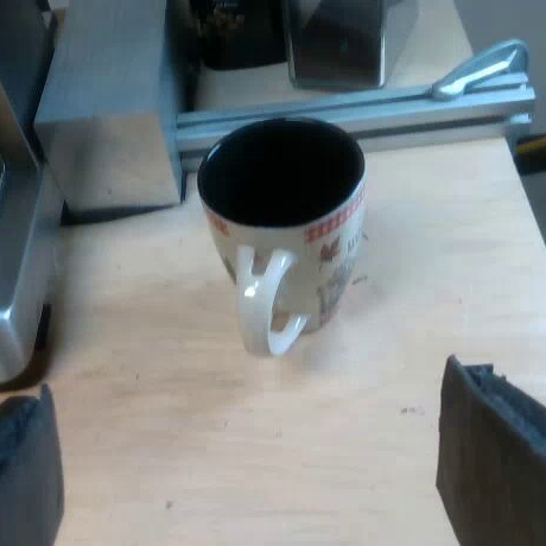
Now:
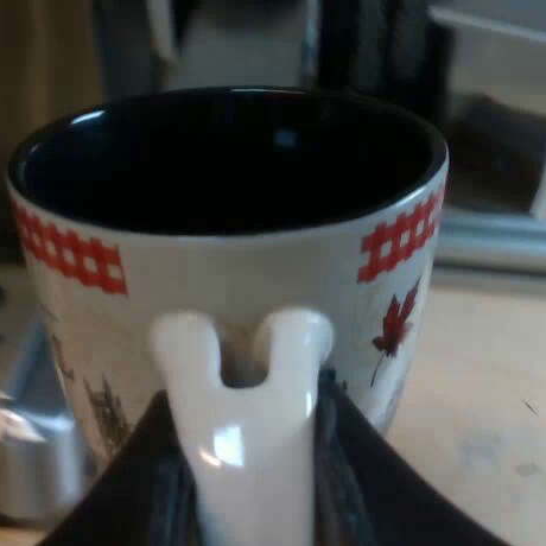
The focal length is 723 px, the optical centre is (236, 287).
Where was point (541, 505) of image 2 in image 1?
[372, 307]
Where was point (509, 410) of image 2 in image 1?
hidden
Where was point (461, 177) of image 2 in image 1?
[320, 64]
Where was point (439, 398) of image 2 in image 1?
hidden
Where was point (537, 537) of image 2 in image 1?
[367, 329]
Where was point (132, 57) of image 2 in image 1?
[14, 26]
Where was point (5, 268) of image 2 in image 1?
out of view
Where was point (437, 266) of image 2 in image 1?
hidden
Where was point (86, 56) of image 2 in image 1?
out of view
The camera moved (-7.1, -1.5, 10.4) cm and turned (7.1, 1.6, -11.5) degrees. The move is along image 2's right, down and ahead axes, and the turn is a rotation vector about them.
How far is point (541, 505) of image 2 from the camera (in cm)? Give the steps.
Match in image 1: (372, 307)
Lens distortion: small
With the camera's turn undone = (372, 307) rotated by (-7.1, -1.6, 11.5) degrees = (337, 422)
Disparity in x = 337 - 541 = -204 px
Pixels from centre = 337 - 236 = 101 px
Depth = (focal length * move right - pixels from centre * move ahead) / disparity = (723 * (-7.1) - 101 * 10.4) / (-204) = (-5133.3 - 1050.4) / (-204) = -6183.7 / (-204) = 30.3 cm
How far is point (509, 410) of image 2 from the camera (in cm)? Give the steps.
Match in image 1: hidden, so can't triangulate
Estimated depth: about 35.1 cm
